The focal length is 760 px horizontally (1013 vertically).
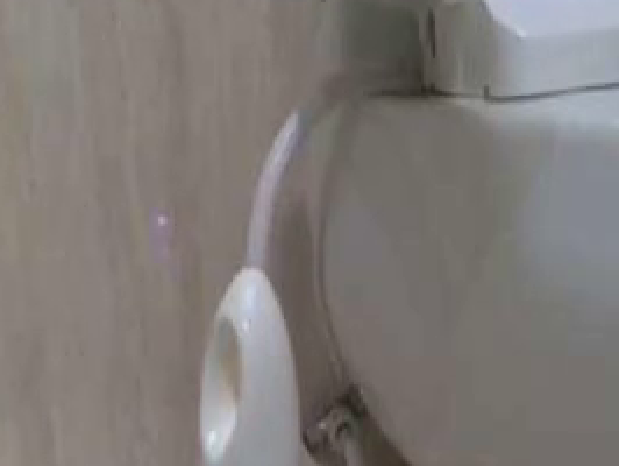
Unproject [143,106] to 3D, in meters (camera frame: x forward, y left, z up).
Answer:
(0.677, 0.151, 0.084)

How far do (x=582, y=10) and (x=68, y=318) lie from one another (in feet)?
1.491

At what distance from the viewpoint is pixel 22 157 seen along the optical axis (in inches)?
25.78

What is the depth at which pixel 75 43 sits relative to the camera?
66.6 cm

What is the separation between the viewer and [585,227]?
328 mm

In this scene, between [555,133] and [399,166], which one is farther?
[399,166]

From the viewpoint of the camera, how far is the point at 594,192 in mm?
325

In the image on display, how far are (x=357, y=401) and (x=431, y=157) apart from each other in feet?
1.041

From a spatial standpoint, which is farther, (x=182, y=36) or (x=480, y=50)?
(x=182, y=36)

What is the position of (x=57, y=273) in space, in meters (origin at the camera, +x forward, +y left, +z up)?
(0.660, 0.227, -0.027)

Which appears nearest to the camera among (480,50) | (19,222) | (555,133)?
(555,133)

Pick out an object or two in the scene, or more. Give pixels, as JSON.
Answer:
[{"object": "toilet brush", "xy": [250, 436]}]

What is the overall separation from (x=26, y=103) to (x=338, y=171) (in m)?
0.280

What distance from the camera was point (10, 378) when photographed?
648mm

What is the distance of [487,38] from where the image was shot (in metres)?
0.427

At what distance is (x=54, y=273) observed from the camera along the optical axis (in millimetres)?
659

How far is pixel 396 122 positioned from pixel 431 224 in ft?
0.249

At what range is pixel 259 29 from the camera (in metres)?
0.699
